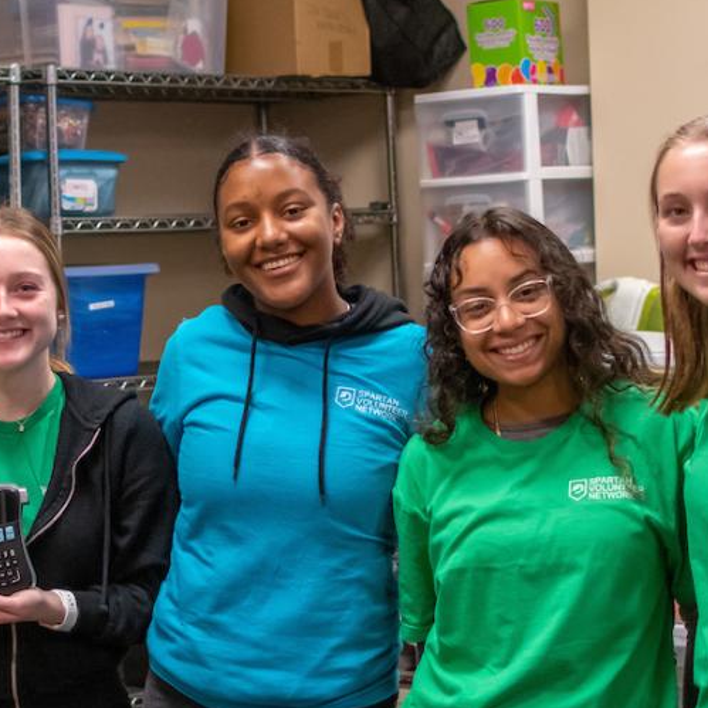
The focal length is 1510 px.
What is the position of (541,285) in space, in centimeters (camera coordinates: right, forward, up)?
(22, 175, 8)

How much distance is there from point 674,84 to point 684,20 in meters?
0.15

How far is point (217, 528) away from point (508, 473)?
396 mm

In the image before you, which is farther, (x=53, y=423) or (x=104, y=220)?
(x=104, y=220)

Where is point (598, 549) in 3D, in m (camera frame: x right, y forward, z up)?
(0.26, 1.62, -0.21)

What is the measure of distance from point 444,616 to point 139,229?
93.1 inches

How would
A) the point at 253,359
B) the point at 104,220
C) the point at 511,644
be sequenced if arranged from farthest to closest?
the point at 104,220, the point at 253,359, the point at 511,644

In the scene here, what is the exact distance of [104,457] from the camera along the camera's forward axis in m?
1.98

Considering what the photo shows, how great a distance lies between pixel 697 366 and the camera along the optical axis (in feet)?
5.36

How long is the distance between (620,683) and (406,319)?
2.01 feet

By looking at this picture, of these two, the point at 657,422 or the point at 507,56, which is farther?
the point at 507,56

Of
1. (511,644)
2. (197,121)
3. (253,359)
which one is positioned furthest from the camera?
(197,121)

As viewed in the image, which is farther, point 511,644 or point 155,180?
point 155,180

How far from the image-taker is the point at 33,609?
1.84m

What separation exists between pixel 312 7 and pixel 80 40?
63cm

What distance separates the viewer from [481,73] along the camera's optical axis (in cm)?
394

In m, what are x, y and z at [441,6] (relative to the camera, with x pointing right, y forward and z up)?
(0.24, 4.19, 0.96)

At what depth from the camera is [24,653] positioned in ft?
6.24

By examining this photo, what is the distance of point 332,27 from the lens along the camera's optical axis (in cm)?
404

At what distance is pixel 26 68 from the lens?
3642 millimetres

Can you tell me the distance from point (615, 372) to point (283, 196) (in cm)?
49

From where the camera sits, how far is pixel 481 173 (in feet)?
13.0

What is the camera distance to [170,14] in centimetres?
392
